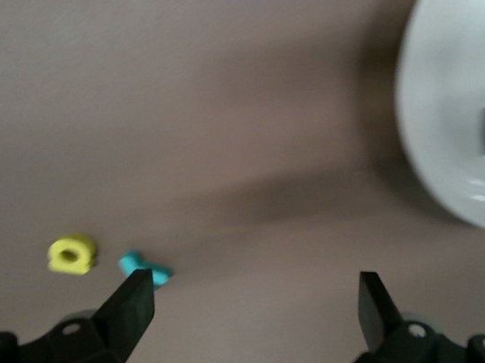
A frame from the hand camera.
Give the fingertip-relative position of the beige plate at (470, 43), gripper frame. A rough figure will do. Say it as you would aloud. -> twelve centimetres right, twelve centimetres up, four centimetres forward
